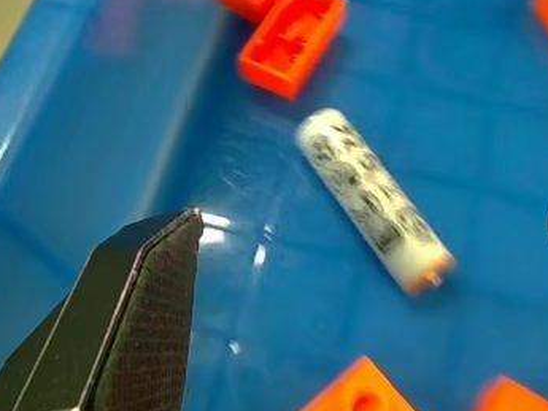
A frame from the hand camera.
the battery at pixel 393,226 width (millimeters): 14
est. length of the battery at pixel 393,226 (millimeters): 52
